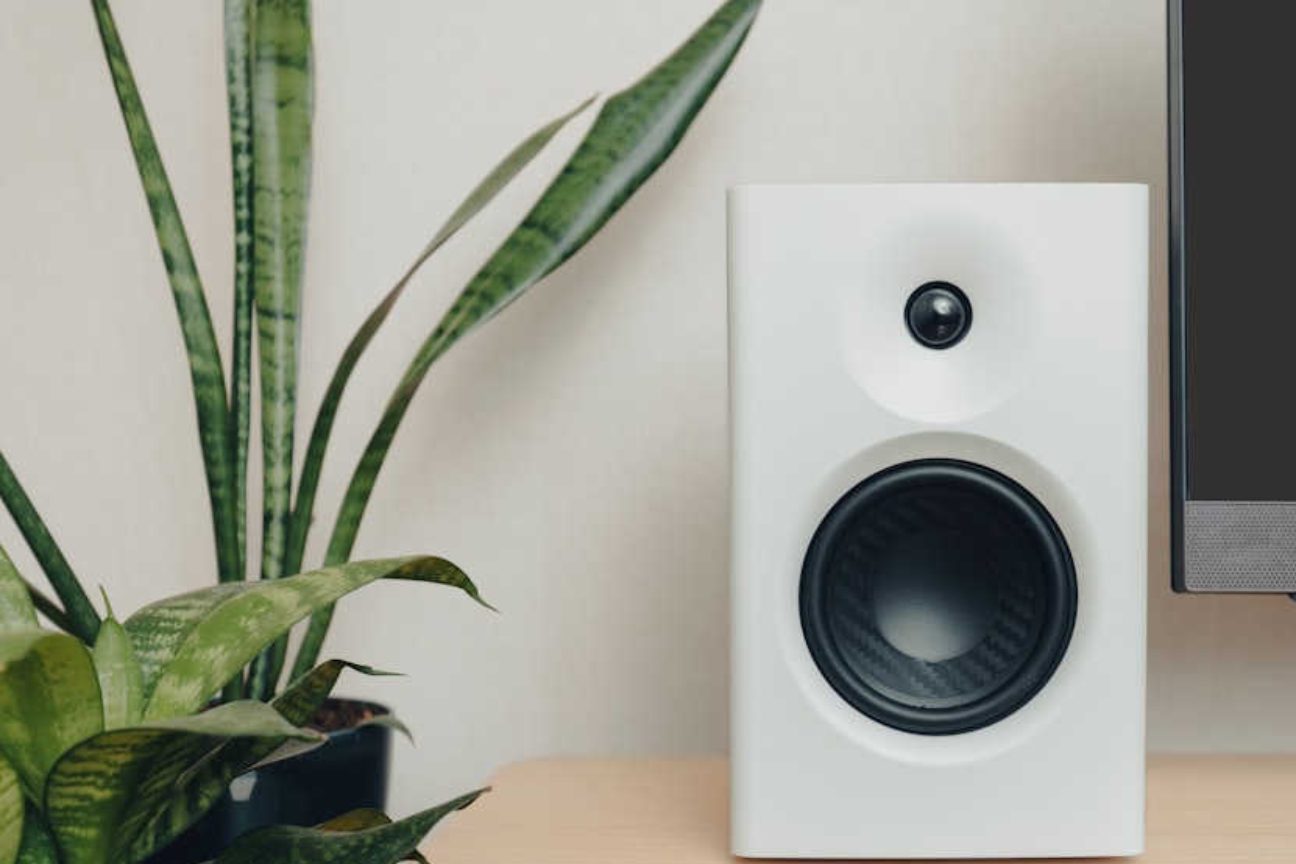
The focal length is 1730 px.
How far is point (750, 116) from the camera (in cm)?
87.1
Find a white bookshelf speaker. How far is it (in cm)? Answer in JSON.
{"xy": [938, 521], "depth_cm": 65.0}
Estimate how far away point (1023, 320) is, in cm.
62.4
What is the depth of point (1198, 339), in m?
0.714
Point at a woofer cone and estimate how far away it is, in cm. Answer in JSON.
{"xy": [938, 598], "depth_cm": 65.3}
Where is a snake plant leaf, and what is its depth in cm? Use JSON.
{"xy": [379, 318], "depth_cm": 76.1}
